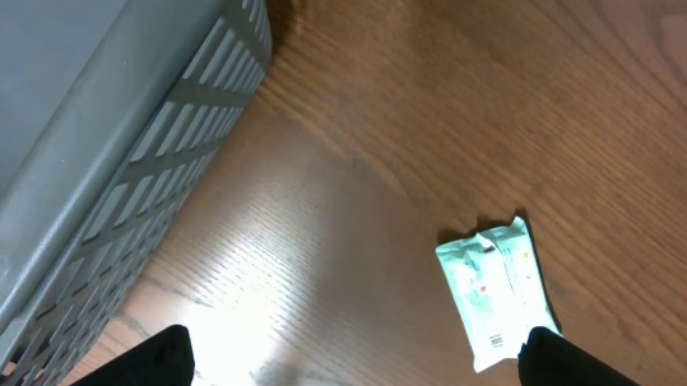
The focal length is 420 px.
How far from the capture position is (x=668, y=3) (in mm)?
353

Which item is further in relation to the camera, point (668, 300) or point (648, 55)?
point (668, 300)

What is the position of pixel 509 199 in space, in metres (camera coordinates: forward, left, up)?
(0.375, -0.152, -0.006)

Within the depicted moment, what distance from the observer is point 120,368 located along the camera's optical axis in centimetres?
7.3

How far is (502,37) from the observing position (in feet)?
1.175

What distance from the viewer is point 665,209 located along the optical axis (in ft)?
1.233

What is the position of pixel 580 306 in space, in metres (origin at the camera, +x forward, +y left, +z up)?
(0.388, -0.228, -0.109)

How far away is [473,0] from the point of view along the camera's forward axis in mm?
355

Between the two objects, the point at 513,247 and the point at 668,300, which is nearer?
the point at 513,247

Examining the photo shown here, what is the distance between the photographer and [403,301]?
0.388 meters

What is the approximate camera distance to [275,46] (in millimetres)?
359

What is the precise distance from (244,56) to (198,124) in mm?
46

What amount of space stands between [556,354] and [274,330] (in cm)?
34.6

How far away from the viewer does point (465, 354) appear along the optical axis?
0.394 meters

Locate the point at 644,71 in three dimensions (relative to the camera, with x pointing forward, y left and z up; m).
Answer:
(0.361, -0.268, 0.108)

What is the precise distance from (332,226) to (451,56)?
0.183 meters

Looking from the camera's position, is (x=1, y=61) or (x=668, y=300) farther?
(x=668, y=300)

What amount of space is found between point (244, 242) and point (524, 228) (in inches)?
9.99

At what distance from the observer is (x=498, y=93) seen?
14.32 inches

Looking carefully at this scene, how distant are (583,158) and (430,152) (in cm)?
14.1

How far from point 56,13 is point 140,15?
31.3 cm
